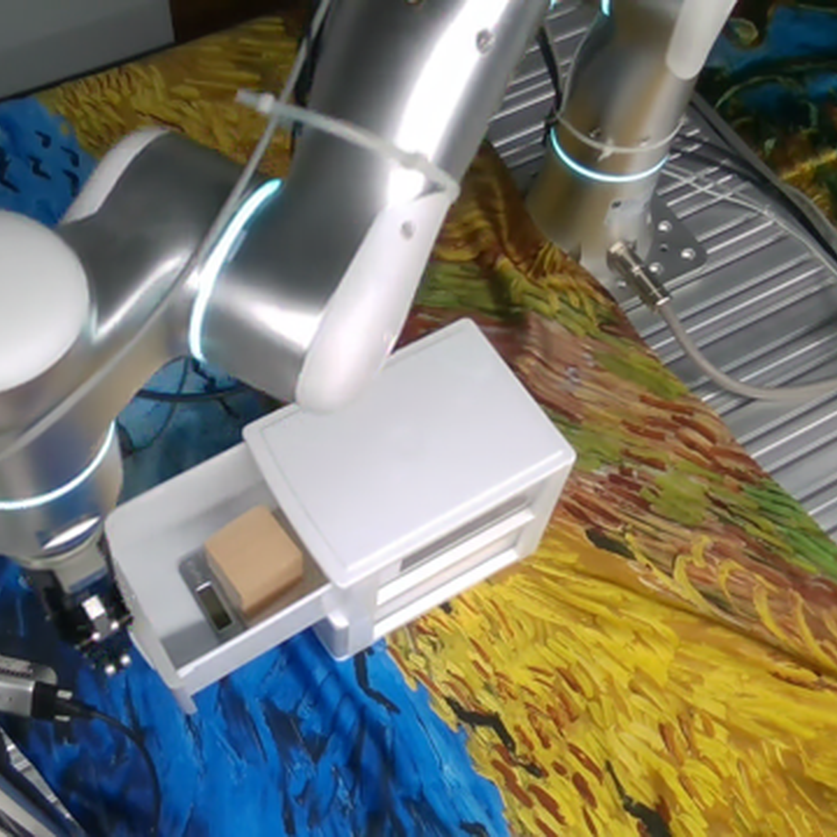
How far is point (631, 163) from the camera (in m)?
1.07
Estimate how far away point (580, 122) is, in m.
1.06
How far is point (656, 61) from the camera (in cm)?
96.1
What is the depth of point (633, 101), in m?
1.00
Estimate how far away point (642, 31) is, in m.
0.94
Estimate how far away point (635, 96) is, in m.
1.00
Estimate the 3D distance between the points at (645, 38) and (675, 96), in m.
0.08
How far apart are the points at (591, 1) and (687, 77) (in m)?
0.12
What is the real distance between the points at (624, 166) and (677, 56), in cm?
14.4
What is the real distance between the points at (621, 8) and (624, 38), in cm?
3.5
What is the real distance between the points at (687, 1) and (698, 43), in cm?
5.4
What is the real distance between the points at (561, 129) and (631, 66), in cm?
12.7
